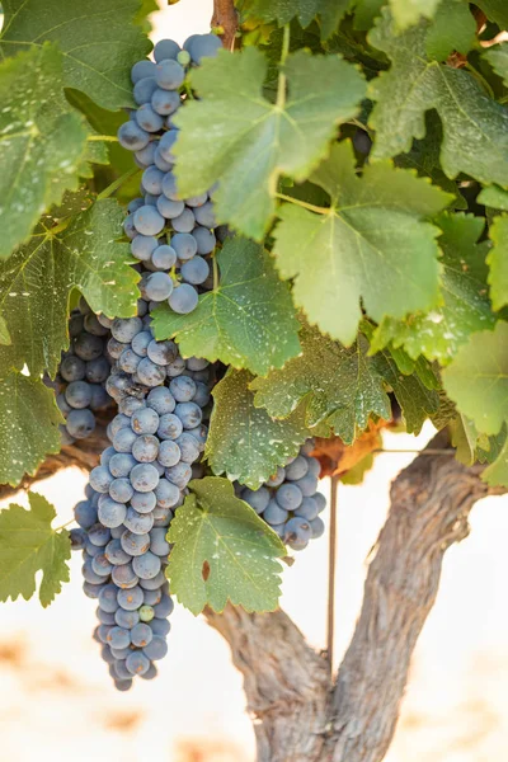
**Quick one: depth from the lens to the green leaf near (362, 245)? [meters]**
I'd say 0.64 m.

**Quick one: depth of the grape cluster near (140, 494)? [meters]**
I'd say 0.72 m.

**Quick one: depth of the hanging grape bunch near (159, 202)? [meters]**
I'd say 0.68 m.

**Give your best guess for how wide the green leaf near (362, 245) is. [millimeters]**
I'd say 82 mm.

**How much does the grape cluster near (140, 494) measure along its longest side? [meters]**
close to 0.20 m

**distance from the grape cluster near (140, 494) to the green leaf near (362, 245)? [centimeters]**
Just about 18 cm.

